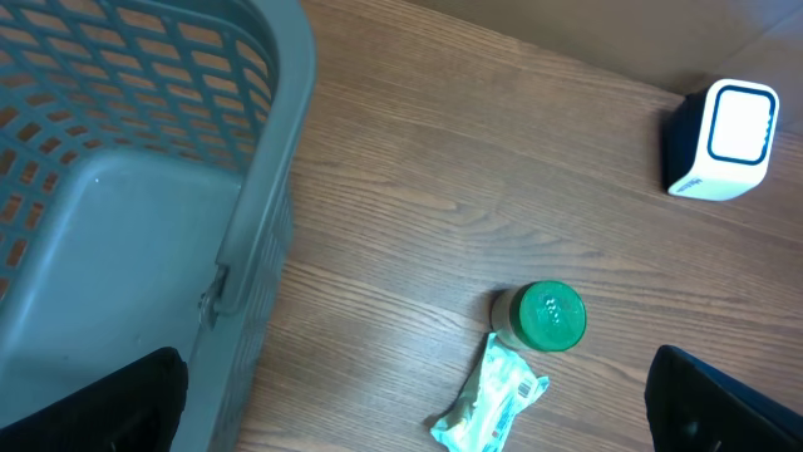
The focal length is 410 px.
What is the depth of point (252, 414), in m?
0.405
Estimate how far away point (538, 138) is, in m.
0.515
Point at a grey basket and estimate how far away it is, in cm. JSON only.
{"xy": [157, 88], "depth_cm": 30.7}
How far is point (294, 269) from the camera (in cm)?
44.4
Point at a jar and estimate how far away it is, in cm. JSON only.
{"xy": [540, 309], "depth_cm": 37.3}
